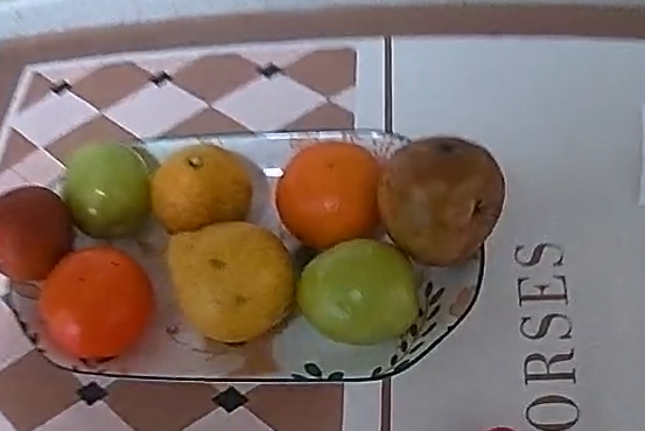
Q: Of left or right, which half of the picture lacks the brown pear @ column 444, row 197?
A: left
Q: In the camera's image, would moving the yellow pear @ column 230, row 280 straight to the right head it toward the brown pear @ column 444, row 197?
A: yes
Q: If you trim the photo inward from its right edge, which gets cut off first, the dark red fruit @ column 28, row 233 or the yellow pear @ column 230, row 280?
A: the yellow pear
